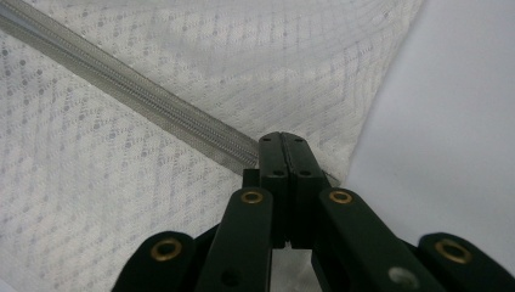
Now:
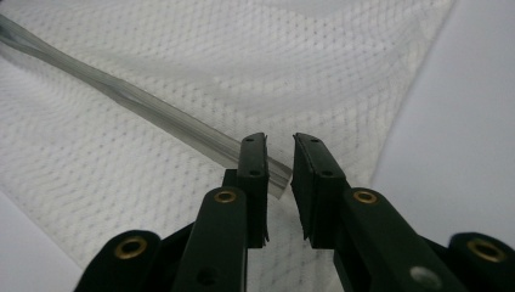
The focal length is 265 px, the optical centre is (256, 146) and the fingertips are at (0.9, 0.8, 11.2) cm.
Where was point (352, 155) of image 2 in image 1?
[333, 126]
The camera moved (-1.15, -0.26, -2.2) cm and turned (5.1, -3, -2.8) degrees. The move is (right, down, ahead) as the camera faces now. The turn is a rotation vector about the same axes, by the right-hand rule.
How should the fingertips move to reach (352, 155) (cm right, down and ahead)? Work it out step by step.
Same point in image 1: (333, 126)
Lens distortion: small
With the camera's turn undone = (333, 126) rotated by (-5.1, 3, 2.8) degrees = (348, 154)
Parallax in x = 348 - 352 = -4 px, too small to triangulate
Depth by eye ~ 14.0 cm
Right of the camera = (x - centre x) * depth / focal length = (352 - 256) * 14.0 / 265 = 5.1 cm
Down from the camera = (y - centre y) * depth / focal length = (155 - 146) * 14.0 / 265 = 0.5 cm
Offset = (right, down, depth) - fingertips = (5.1, 0.5, 14.0) - (0.9, 0.8, 11.2) = (4.2, -0.3, 2.8) cm
Between the fingers? no
